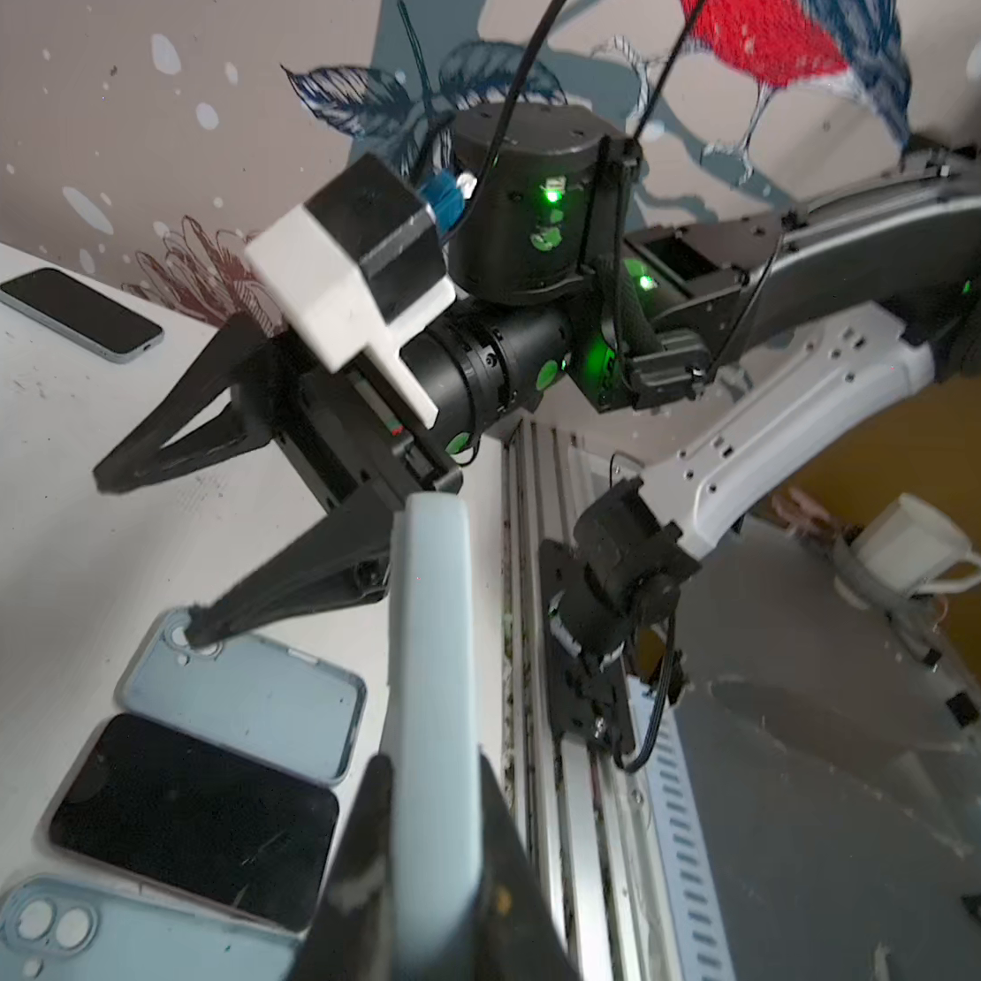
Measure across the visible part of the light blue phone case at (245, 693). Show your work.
Physical size: about 15.3 cm
Endpoints: (139, 654), (356, 734)
Size in the image = sqrt((356 - 139)^2 + (734 - 654)^2) = 231 px
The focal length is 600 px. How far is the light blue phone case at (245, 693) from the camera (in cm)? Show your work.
Distance from the camera = focal length * physical size / size in the image = 600 * 15.3 / 231 = 39.7 cm
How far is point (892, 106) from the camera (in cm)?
56.1
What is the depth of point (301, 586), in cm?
20.1
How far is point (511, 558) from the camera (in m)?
0.596
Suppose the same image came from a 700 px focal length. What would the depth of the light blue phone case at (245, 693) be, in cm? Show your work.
Distance from the camera = focal length * physical size / size in the image = 700 * 15.3 / 231 = 46.4 cm
